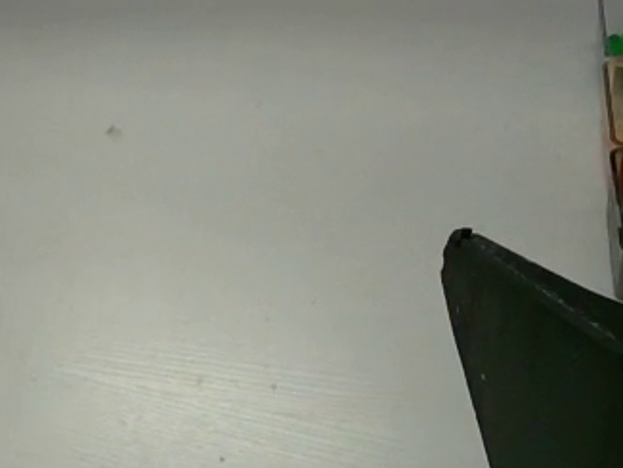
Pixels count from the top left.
In this image, the depth of the surface at (214, 426) is roughly 20.2 inches.
The picture puts the surface at (83, 430) at a depth of 20.6 inches.
From the viewpoint of this photo, the surface at (289, 451) is 19.5 inches away.
